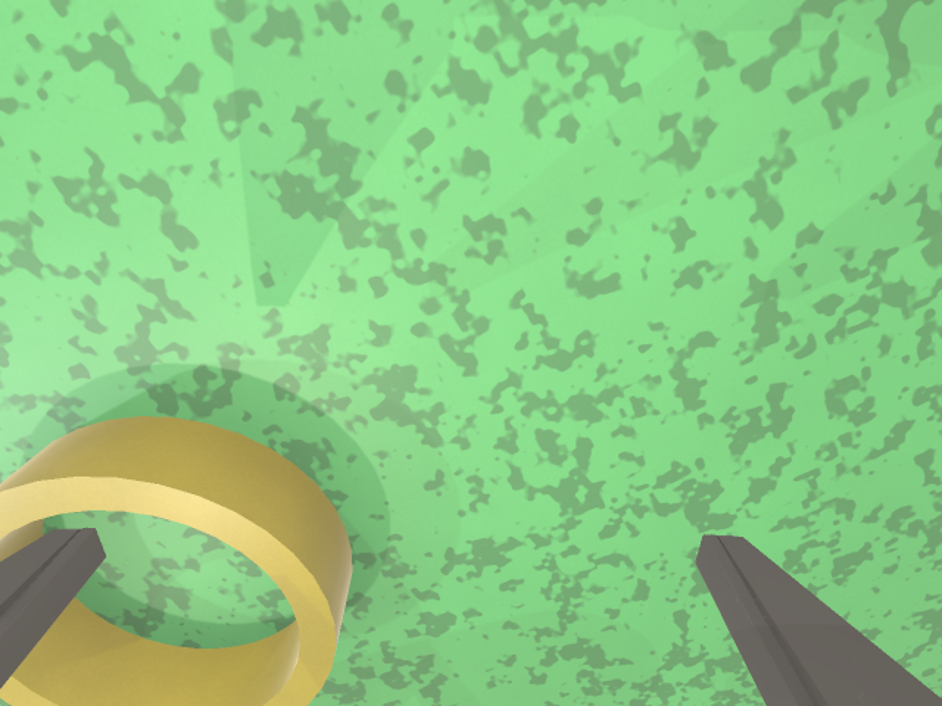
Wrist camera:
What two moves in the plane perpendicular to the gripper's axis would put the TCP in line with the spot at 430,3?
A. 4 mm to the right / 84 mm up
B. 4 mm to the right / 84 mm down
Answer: A.
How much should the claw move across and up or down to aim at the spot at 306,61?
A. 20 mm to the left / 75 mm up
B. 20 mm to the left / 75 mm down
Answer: A.
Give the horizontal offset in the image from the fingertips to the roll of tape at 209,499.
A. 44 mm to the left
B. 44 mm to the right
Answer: A.
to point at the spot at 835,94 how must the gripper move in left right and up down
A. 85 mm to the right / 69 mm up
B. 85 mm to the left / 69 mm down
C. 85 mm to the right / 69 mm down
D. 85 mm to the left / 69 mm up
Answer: A.
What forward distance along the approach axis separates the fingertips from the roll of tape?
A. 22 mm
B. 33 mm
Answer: A.
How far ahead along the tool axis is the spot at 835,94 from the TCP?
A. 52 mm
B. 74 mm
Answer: A.
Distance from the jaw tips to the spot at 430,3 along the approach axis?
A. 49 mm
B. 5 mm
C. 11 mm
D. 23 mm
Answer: A.
